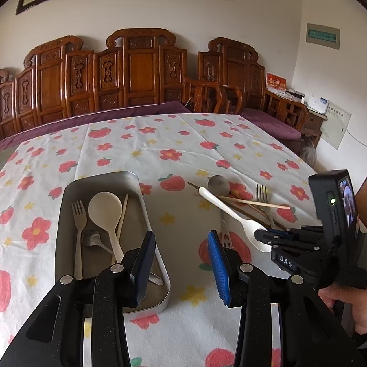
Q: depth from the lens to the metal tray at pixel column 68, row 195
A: 22.9 centimetres
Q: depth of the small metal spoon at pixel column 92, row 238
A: 21.7 centimetres
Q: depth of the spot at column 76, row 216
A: 24.1 centimetres
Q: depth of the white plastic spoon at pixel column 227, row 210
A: 28.0 centimetres
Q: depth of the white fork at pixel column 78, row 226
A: 23.4 centimetres
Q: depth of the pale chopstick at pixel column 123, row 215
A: 26.0 centimetres
